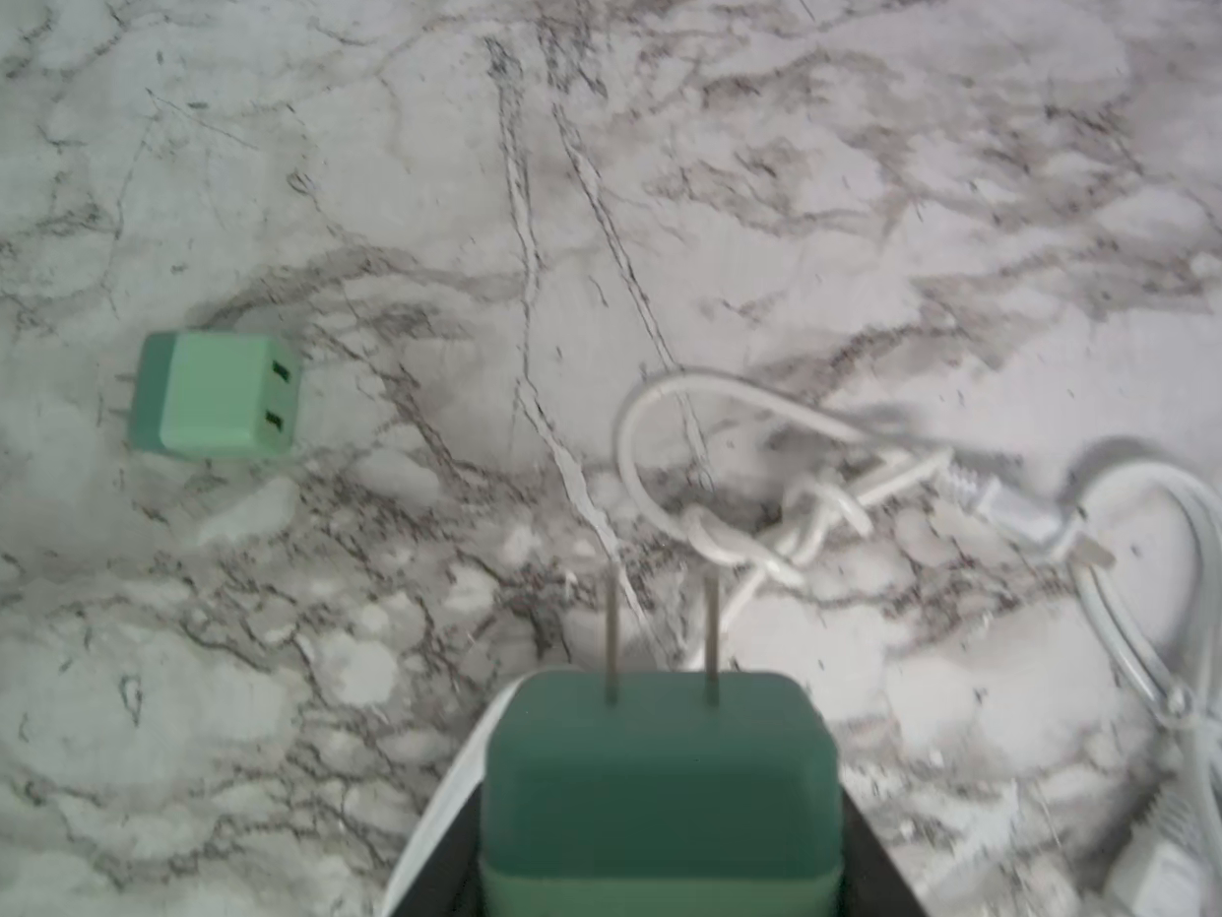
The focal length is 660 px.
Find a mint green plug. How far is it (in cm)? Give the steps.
Pixel: (215, 388)
Opposite edges: (209, 458), (219, 332)
Size in pixels = √((219 − 209)² + (458 − 332)²) = 126 px
Real size ≈ 4.1 cm
Depth = focal length × real size / size in pixels = 660 × 4.1 / 126 = 21.5 cm
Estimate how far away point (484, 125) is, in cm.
27.0
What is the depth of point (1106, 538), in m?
0.23
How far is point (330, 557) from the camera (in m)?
0.23
